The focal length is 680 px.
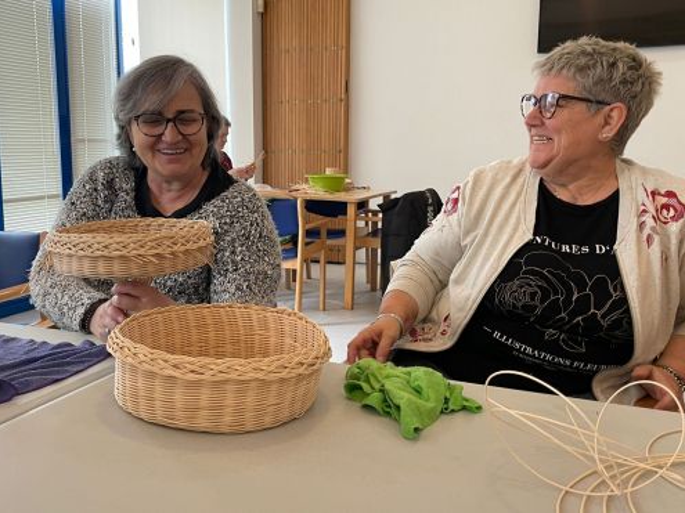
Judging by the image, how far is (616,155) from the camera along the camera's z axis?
1.57 meters

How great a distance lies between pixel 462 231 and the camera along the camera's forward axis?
157 cm

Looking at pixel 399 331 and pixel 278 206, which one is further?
pixel 278 206

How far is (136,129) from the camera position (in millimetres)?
1538

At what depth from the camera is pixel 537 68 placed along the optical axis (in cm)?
159

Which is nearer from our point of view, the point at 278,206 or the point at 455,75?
the point at 278,206

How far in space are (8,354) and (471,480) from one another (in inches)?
31.7

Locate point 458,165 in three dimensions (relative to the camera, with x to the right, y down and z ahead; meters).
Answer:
(0.95, -0.75, 5.63)

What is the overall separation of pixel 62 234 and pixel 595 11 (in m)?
4.97

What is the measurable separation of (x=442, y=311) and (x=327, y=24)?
4.59m

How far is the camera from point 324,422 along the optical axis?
892mm

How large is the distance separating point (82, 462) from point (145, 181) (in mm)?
1015

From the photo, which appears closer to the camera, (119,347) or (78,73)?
(119,347)

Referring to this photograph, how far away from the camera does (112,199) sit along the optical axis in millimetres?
1608

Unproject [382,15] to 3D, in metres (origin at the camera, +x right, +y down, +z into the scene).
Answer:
(0.33, -1.98, 5.63)

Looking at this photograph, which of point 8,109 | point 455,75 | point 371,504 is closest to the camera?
point 371,504

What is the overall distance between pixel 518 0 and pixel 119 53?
3.08 metres

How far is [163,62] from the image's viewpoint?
1534mm

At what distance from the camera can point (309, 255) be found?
14.1 ft

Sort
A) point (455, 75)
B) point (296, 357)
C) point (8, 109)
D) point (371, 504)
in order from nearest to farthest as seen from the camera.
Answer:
point (371, 504) < point (296, 357) < point (8, 109) < point (455, 75)

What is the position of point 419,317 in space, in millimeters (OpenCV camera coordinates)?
(179, 141, 1594)

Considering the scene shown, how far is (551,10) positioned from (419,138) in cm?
136

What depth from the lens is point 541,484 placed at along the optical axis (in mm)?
757
